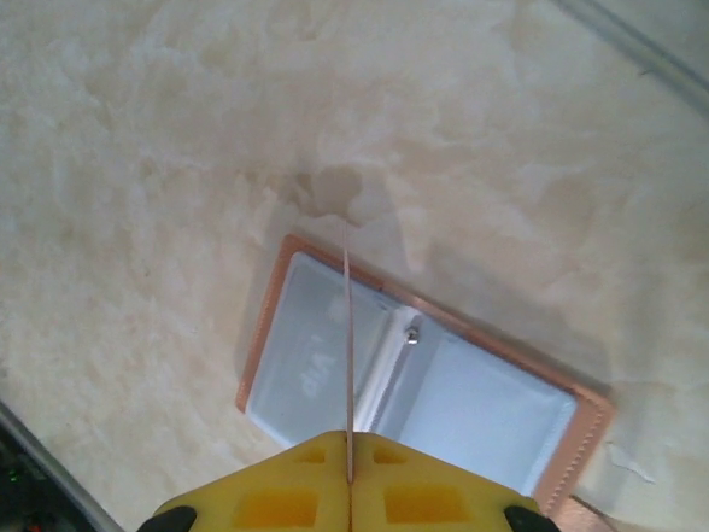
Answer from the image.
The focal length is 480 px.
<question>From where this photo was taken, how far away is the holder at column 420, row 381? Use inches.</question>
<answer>7.7 in or so.</answer>
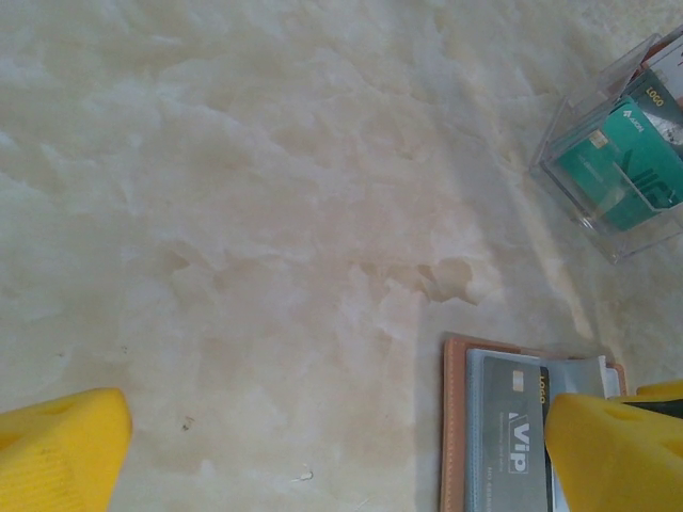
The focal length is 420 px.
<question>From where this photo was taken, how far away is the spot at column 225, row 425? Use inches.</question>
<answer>6.8 in or so.</answer>
